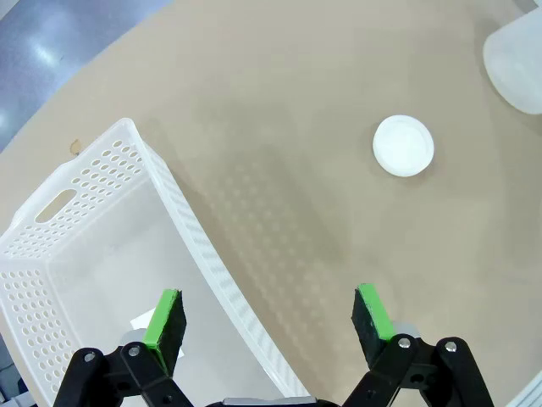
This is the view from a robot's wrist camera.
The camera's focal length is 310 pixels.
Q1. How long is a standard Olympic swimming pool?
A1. A standard Olympic swimming pool is 50 metres long.

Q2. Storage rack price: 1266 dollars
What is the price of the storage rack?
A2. The storage rack costs 1266 dollars.

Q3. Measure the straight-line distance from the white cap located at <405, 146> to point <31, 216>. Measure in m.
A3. 0.334 m

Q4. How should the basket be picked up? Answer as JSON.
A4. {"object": "white plastic basket", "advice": "grip it by the rim or the handle slot and keep it level"}

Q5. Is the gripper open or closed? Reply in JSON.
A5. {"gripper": "open"}

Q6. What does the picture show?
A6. A black gripper with green-tipped fingers is above a beige tabletop holding a white perforated plastic basket, a small round white object and a partly visible white item at the upper right.

